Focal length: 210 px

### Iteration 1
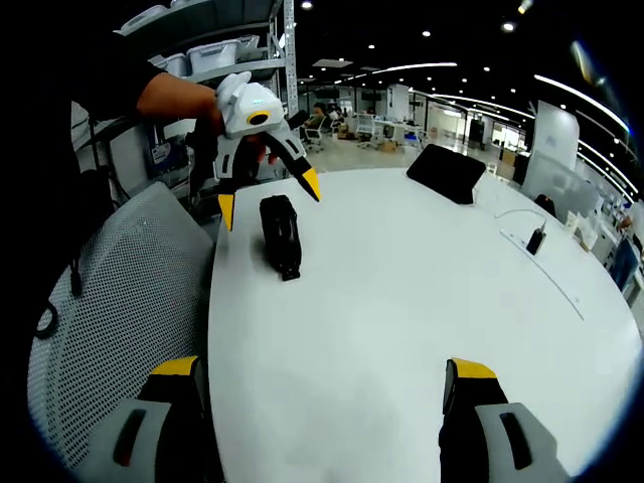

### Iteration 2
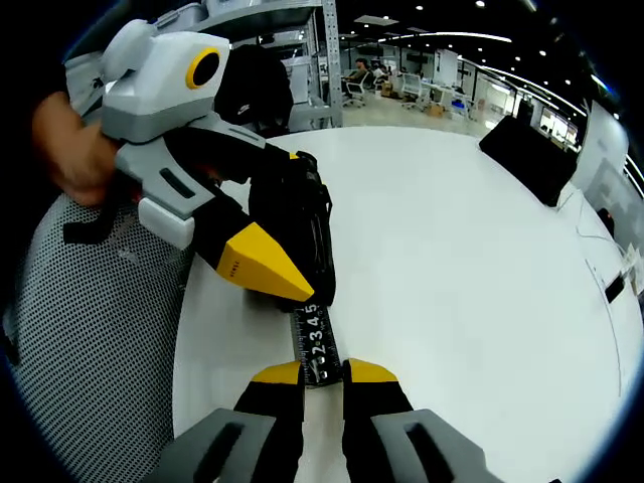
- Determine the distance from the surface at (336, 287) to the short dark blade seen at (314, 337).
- 5.3 centimeters
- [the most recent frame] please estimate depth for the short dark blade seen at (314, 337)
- 11.6 centimeters
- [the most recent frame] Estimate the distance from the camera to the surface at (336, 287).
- 16.1 centimeters
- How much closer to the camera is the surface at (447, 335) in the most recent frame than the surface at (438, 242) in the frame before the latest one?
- 20.0 centimeters
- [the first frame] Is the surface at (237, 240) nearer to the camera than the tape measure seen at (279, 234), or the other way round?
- the tape measure seen at (279, 234)
